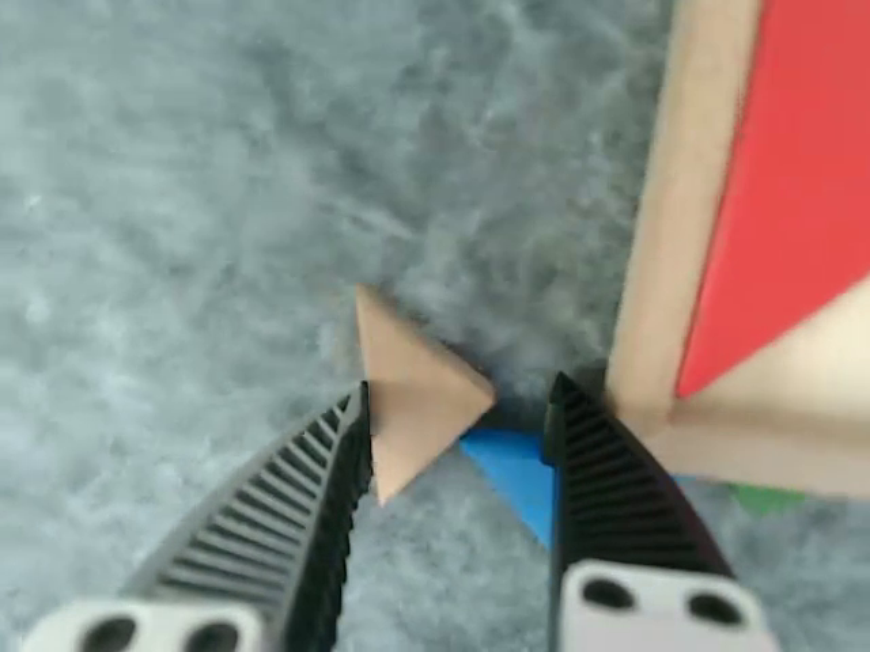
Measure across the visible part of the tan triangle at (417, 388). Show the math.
Physical size ~ 2.3 cm
Edge pixels: (372, 394), (486, 381)
Apparent size = sqrt((486 - 372)**2 + (394 - 381)**2) = 115 px
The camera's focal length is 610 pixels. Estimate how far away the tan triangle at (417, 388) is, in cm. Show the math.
Depth = focal length * physical size / apparent size = 610 * 2.3 / 115 = 12.2 cm
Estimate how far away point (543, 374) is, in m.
0.13
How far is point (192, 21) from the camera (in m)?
0.11
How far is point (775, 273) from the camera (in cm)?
11.0
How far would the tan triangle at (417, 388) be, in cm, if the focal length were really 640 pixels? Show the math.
Depth = focal length * physical size / apparent size = 640 * 2.3 / 115 = 12.8 cm
